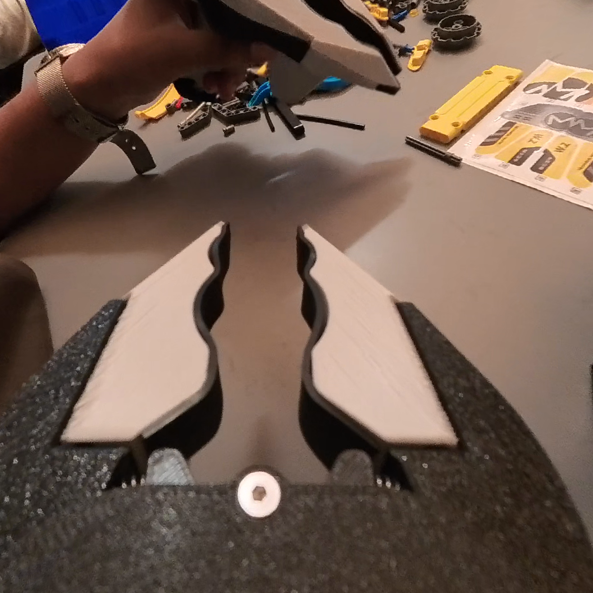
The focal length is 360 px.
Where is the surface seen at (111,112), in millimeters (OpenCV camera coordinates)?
(-137, -137, 246)

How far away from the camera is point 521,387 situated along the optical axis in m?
0.166

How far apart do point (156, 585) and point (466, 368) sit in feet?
0.218

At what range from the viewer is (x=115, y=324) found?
8.5 cm

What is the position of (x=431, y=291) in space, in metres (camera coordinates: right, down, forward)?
(0.070, -0.004, 0.195)

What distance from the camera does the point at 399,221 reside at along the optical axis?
0.222 m

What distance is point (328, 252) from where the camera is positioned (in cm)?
11.6

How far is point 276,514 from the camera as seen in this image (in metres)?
0.054

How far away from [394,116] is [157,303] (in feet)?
0.848

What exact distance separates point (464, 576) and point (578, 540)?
0.021 meters

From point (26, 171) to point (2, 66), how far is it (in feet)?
2.267

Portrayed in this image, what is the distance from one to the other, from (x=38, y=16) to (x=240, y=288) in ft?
1.435

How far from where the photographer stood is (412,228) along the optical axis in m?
0.218

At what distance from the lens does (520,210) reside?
8.36 inches

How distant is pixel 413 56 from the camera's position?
0.992ft

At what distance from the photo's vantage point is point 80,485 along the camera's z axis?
57 millimetres

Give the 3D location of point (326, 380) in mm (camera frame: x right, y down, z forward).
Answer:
(6, 16, 76)
